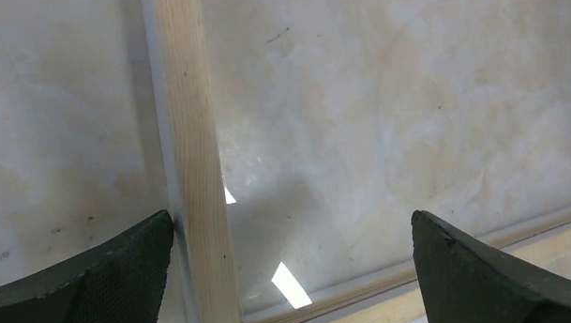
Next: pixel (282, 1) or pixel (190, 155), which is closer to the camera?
pixel (190, 155)
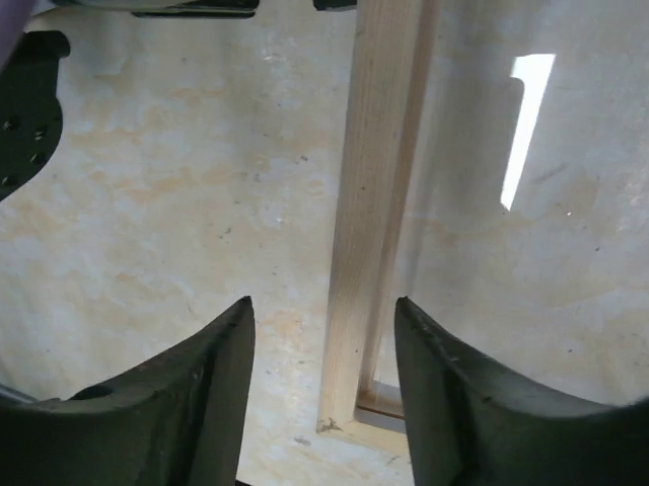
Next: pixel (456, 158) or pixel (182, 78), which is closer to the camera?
pixel (456, 158)
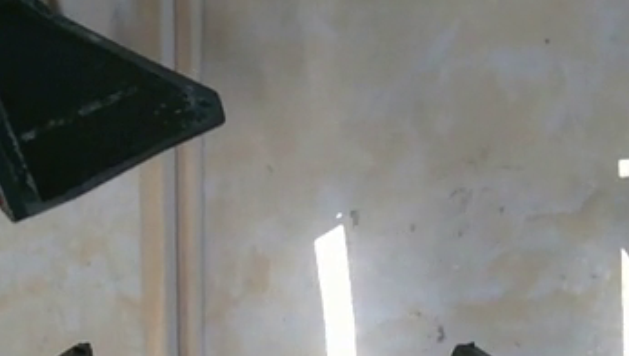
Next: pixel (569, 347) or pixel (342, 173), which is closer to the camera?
pixel (569, 347)
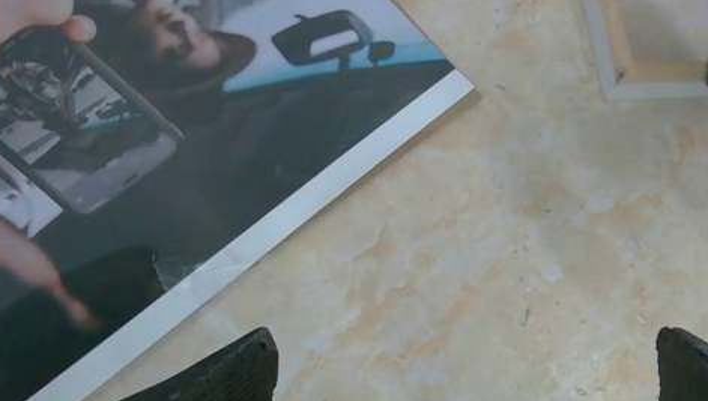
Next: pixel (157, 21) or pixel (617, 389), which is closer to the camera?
pixel (617, 389)
